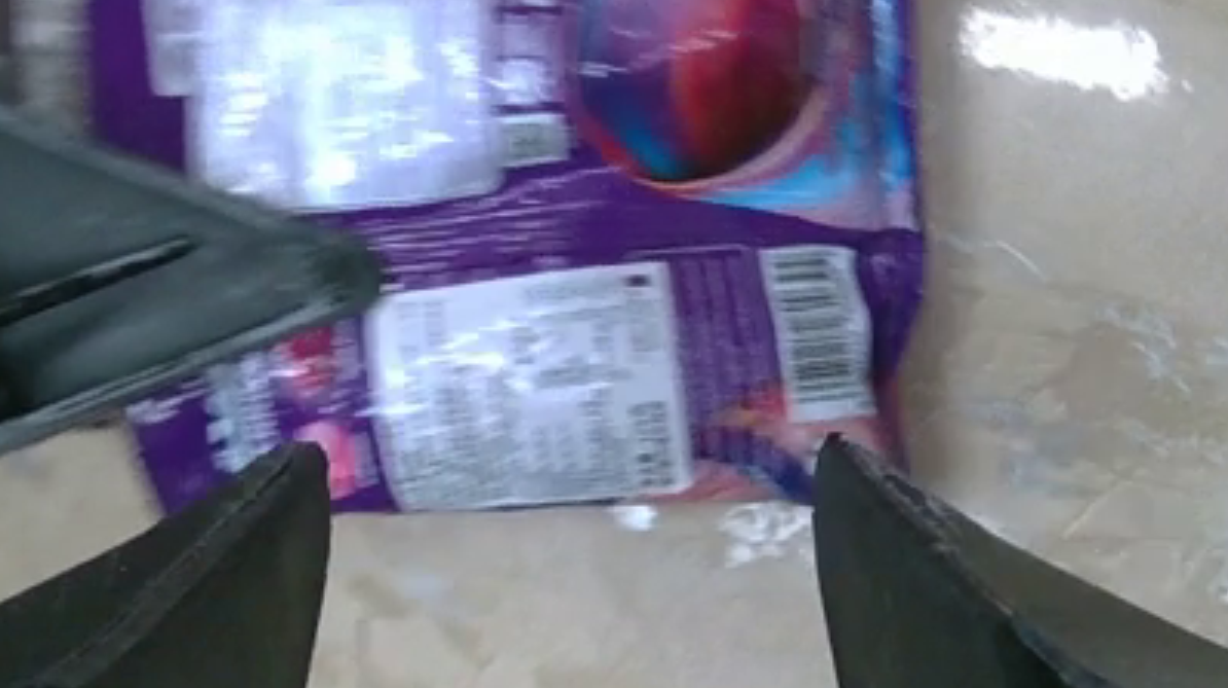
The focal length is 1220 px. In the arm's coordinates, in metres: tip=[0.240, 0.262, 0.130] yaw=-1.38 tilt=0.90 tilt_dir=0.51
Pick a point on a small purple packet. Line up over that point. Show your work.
Small purple packet: at (618, 149)
Where the gripper would land: (735, 402)
Gap right in the image ≈ -0.023 m
Gap up in the image ≈ 0.047 m
Image right, in the arm's axes = (cos(yaw), sin(yaw)) = (cos(-1.38), sin(-1.38)) = (0.190, -0.982)
Image up, in the arm's axes = (-sin(yaw), cos(yaw)) = (0.982, 0.190)
Move = gap right × image right + gap up × image up = -0.023 × (0.190, -0.982) + 0.047 × (0.982, 0.190) = (0.042, 0.032) m
Target = tip + move = (0.240, 0.262) + (0.042, 0.032) = (0.282, 0.294) m
Length of the move = √(0.042² + 0.032²) = 0.053 m
Lined up to begin with (within 0.02 m)? 0.053 ≥ 0.02, so no
